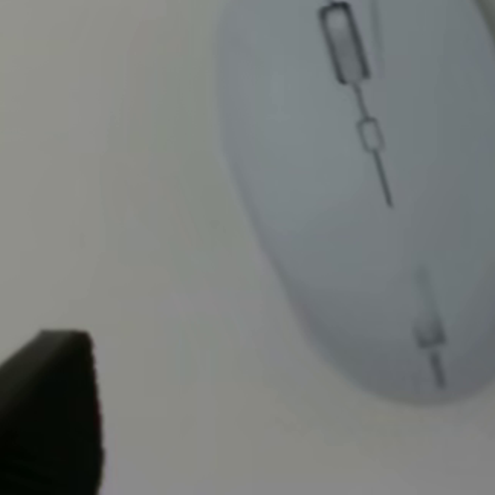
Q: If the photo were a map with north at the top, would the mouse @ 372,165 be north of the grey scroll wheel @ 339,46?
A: no
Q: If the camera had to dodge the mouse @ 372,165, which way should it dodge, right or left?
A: left
